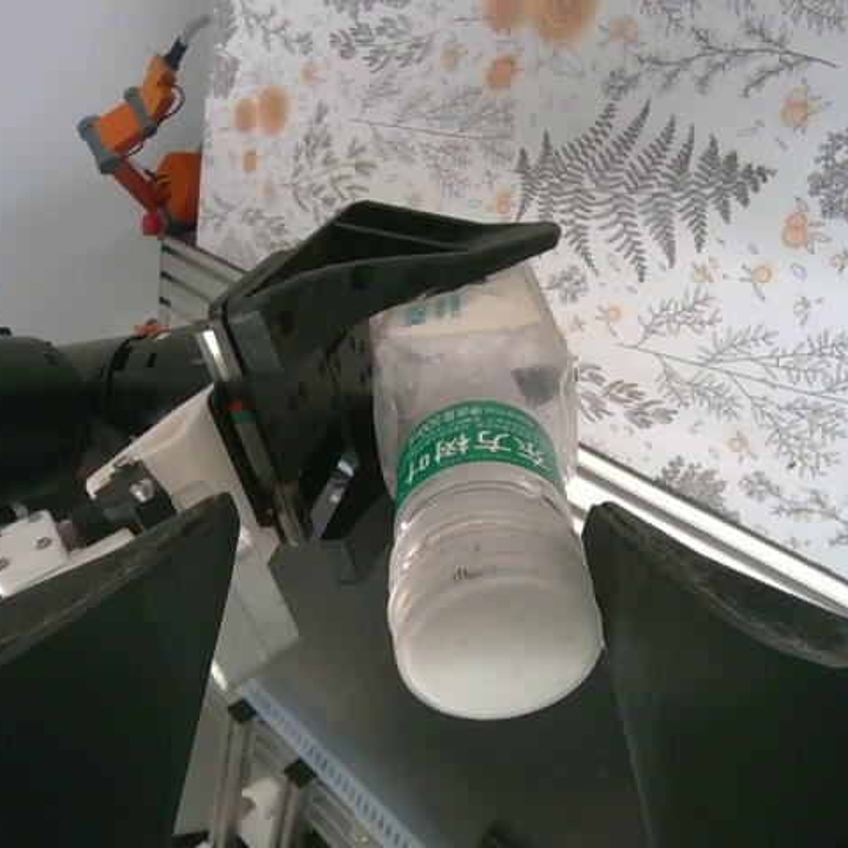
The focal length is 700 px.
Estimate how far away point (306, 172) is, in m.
0.589
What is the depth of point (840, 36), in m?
0.329
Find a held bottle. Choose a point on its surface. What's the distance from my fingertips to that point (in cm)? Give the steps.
Where the fingertips would meet: at (406, 510), depth: about 14.9 cm
Held bottle: at (474, 477), depth: about 14.3 cm
Forward = object depth - fingertip depth = 14.3 - 14.9 = -0.6 cm
Right of the fingertips: about 1.4 cm
Down from the fingertips: about -0.7 cm
Total distance = sqrt(forward^2 + right^2 + down^2) = sqrt((-0.6)^2 + 1.4^2 + (-0.7)^2) = 1.7 cm
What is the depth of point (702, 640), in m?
0.088
